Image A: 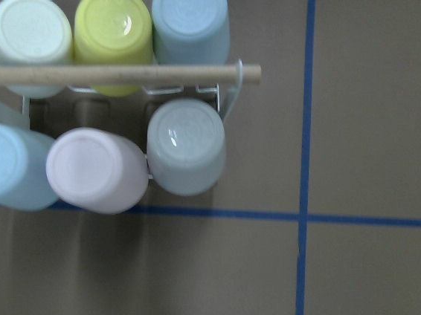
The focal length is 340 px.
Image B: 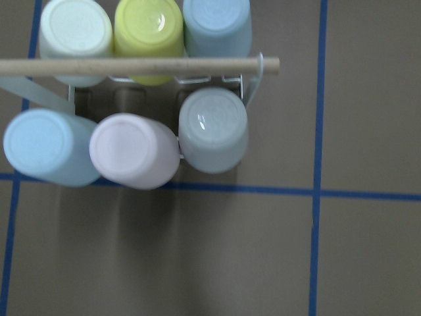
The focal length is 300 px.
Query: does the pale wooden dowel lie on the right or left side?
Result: left
